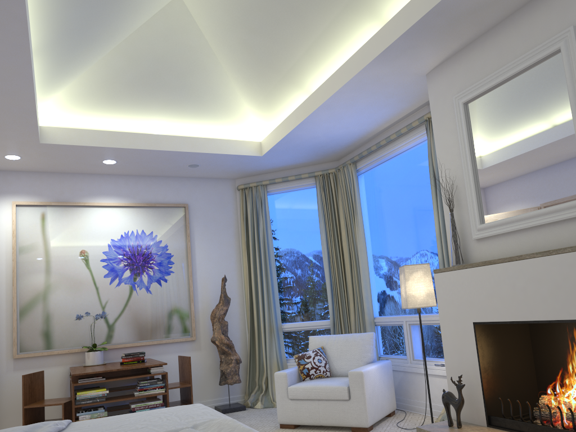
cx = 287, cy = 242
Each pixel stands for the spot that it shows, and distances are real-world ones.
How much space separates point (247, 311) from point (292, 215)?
3.84 feet

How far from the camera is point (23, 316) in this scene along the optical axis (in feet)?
15.1

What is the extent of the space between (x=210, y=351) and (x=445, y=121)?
335cm

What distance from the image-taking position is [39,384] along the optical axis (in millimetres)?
4328

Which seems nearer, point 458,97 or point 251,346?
point 458,97

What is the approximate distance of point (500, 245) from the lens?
294cm

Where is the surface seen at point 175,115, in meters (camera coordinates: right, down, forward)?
(-1.05, -1.18, 4.62)

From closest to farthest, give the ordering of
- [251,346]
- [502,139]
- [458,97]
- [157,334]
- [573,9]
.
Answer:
[573,9] < [502,139] < [458,97] < [157,334] < [251,346]

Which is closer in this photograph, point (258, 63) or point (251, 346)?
point (258, 63)

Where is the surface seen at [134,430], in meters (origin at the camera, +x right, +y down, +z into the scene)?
(-0.60, 0.74, 1.96)

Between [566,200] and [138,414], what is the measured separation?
7.80 ft

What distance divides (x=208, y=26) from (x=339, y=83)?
1219 millimetres

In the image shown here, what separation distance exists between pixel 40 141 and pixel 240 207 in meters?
2.16

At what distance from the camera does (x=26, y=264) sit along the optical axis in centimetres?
469

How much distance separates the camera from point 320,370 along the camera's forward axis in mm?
4229

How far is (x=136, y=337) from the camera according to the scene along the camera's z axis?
4995mm

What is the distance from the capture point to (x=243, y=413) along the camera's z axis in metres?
4.88

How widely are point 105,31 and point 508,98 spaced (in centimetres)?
281

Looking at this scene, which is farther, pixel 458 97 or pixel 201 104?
pixel 201 104

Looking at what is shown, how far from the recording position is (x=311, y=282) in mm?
5387

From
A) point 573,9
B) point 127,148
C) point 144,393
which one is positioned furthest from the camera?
point 127,148

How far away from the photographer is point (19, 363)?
4.55 m

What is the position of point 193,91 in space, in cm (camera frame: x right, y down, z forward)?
(-85, -136, 448)
